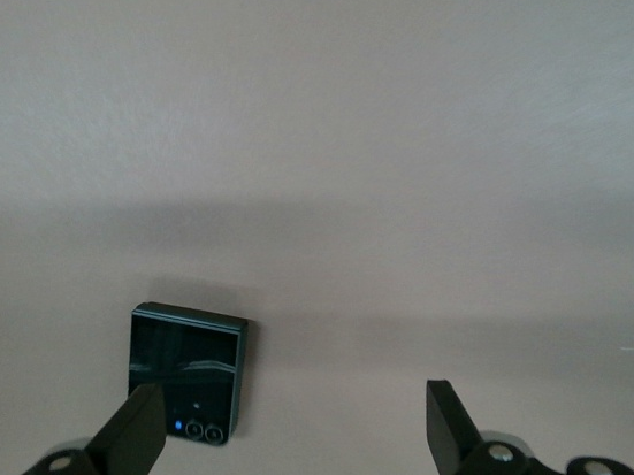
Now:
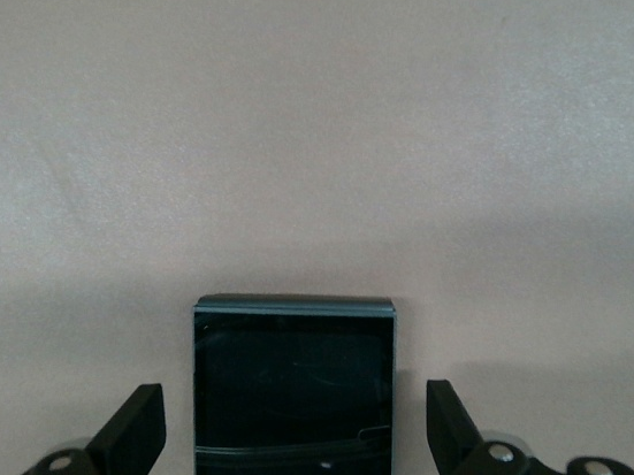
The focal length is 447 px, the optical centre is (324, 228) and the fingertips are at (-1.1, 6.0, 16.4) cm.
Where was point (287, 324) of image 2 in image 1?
[184, 328]
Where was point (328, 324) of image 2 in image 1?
[205, 332]
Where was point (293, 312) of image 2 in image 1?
[188, 323]
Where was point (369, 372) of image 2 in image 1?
[223, 359]
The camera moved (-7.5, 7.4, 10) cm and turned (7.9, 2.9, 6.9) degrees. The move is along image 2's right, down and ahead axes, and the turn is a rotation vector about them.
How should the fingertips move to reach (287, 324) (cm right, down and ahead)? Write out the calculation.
Same point in image 1: (184, 328)
Lens distortion: small
With the camera's turn undone = (184, 328) rotated by (-7.9, -2.9, -6.9) degrees = (170, 416)
Shift in x = 170 - 287 = -117 px
Pixels from centre = 170 - 324 = -154 px
Depth = (focal length * move right - pixels from centre * move ahead) / shift = (447 * (-7.5) - (-154) * 10) / (-117) = (-3352.5 - (-1540)) / (-117) = -1812.5 / (-117) = 15.5 cm
Right of the camera = (x - centre x) * depth / focal length = (287 - 324) * 15.5 / 447 = -1.3 cm
Down from the camera = (y - centre y) * depth / focal length = (324 - 228) * 15.5 / 447 = 3.3 cm
From the fingertips = (right, down, depth) - fingertips = (-1.3, 3.3, 15.5) - (-1.1, 6.0, 16.4) = (-0.2, -2.7, -0.9) cm
If I closed now, would that point be between the fingertips? no
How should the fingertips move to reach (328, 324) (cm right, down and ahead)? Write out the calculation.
Same point in image 1: (205, 332)
Lens distortion: small
With the camera's turn undone = (205, 332) rotated by (-7.9, -2.9, -6.9) degrees = (192, 418)
Shift in x = 192 - 328 = -136 px
Pixels from centre = 192 - 324 = -132 px
Depth = (focal length * move right - pixels from centre * move ahead) / shift = (447 * (-7.5) - (-132) * 10) / (-136) = (-3352.5 - (-1320)) / (-136) = -2032.5 / (-136) = 14.9 cm
Right of the camera = (x - centre x) * depth / focal length = (328 - 324) * 14.9 / 447 = 0.1 cm
Down from the camera = (y - centre y) * depth / focal length = (324 - 228) * 14.9 / 447 = 3.2 cm
From the fingertips = (right, down, depth) - fingertips = (0.1, 3.2, 14.9) - (-1.1, 6.0, 16.4) = (1.2, -2.8, -1.5) cm
If I closed now, would that point be between the fingertips? no
